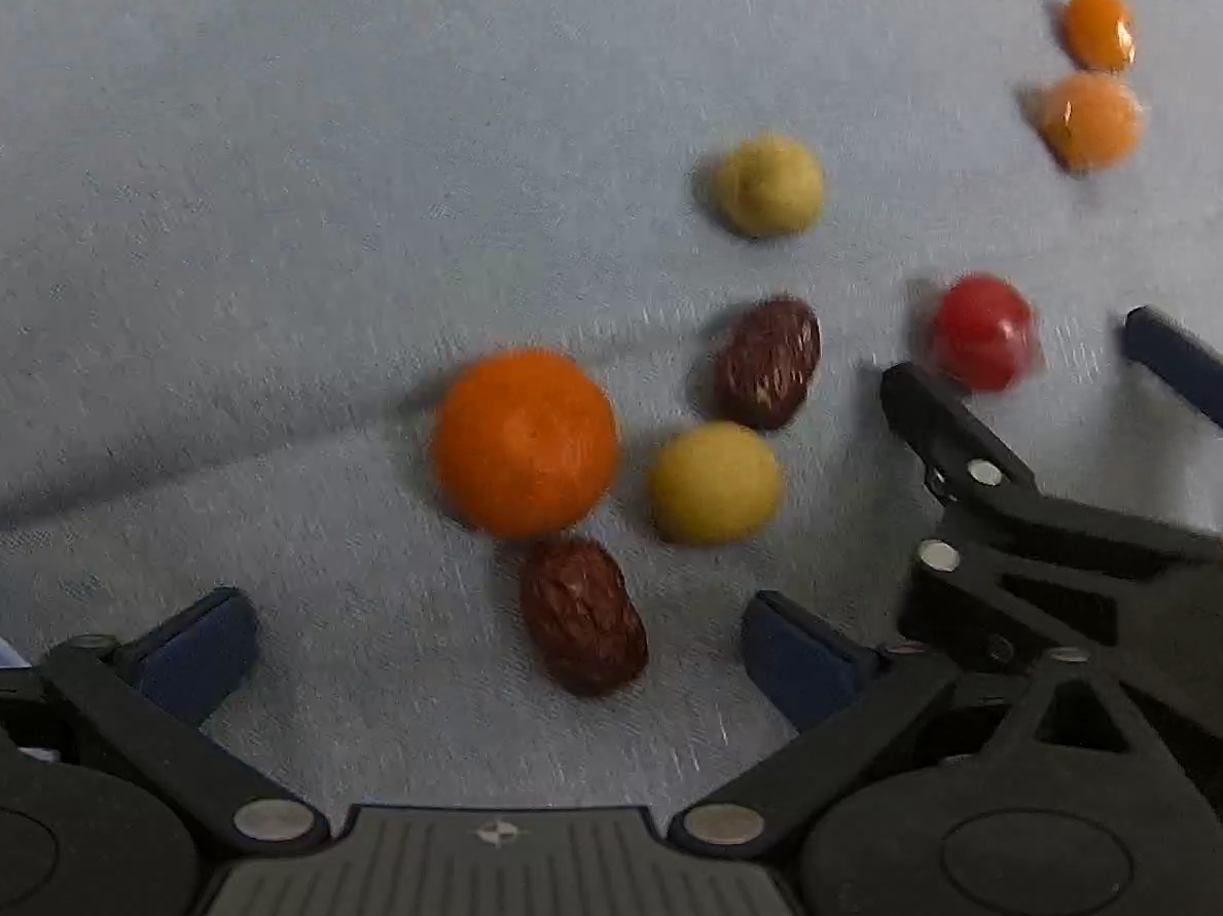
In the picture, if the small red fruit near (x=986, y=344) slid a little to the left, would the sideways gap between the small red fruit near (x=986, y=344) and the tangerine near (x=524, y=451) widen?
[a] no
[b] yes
[a] no

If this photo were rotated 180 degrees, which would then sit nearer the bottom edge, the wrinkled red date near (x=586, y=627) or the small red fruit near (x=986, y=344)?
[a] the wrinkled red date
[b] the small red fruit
[b] the small red fruit

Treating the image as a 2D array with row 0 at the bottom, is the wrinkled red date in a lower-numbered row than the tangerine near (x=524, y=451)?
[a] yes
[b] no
[a] yes

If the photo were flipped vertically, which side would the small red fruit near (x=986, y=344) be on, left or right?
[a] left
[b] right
[b] right

